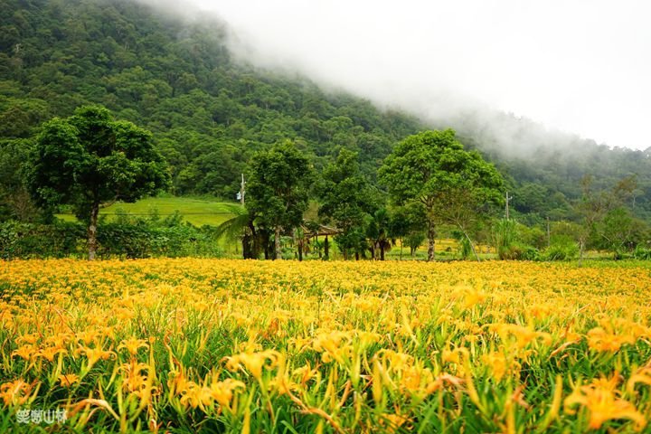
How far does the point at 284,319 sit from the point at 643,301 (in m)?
5.15

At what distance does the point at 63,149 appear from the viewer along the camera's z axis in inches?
448

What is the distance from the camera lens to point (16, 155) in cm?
2511

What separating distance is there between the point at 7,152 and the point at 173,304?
31.0m

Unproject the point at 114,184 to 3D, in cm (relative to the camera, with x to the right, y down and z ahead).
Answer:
(-668, -102, 1223)

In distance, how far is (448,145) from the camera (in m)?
21.3

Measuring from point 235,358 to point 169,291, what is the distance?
5.58ft

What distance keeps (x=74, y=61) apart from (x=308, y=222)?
252 ft

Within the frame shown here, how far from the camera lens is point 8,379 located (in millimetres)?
1506

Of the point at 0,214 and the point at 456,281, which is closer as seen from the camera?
the point at 456,281

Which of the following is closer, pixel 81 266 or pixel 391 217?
pixel 81 266

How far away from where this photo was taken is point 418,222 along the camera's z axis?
20.5m

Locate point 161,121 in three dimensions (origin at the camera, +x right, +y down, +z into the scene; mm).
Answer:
(-26260, -15264, 61875)

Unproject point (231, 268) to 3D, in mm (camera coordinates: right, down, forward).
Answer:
(-2014, 1099, 8320)

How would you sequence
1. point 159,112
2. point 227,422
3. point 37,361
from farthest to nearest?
1. point 159,112
2. point 37,361
3. point 227,422

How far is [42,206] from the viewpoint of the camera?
12.1 meters

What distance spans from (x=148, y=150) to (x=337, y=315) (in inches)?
507

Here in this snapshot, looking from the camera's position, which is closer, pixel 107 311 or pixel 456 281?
pixel 107 311

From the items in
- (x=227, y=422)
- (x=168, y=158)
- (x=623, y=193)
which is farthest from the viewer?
(x=168, y=158)

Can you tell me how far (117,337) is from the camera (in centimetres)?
167

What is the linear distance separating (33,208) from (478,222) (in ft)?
76.8

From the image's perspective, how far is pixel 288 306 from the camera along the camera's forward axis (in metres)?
2.56

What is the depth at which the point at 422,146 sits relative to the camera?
68.9ft
